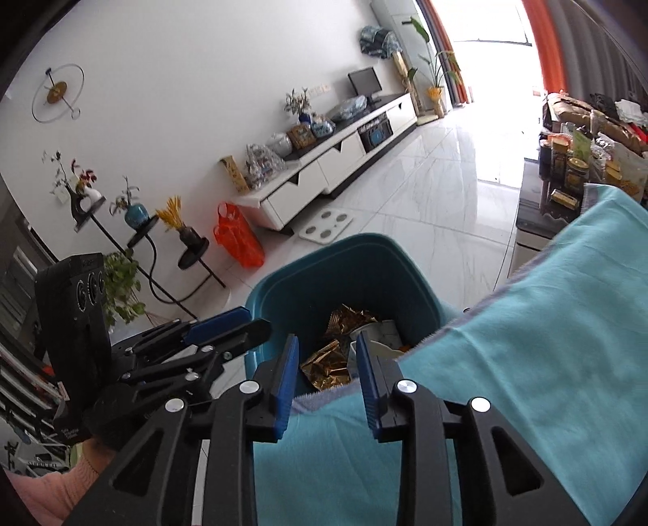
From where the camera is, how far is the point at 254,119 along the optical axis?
133.5 centimetres

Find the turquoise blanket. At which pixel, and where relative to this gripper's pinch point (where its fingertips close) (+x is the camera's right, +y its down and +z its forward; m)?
(527, 364), offset (0.103, 0.008, -0.037)

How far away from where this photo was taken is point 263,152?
53.09 inches

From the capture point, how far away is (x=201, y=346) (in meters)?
0.14

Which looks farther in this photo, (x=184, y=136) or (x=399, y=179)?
(x=399, y=179)

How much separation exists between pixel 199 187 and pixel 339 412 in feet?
4.96

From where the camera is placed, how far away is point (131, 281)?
94.2cm

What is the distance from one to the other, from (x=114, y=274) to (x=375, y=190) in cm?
157.8

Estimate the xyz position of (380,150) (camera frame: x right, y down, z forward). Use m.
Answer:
(0.421, -1.023, 1.739)

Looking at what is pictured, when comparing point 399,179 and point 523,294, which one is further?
point 399,179

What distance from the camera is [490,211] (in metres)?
1.04

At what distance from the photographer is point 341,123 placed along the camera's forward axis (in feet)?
5.21

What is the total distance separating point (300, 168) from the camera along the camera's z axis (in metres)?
1.35

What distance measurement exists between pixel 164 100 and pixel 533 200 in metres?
1.79

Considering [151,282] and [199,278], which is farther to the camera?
[199,278]

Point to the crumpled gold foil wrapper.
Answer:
(344,320)

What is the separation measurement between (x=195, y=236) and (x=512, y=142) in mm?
2396

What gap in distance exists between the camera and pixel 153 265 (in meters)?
1.10

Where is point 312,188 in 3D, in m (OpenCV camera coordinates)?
(-0.087, -0.565, 1.466)
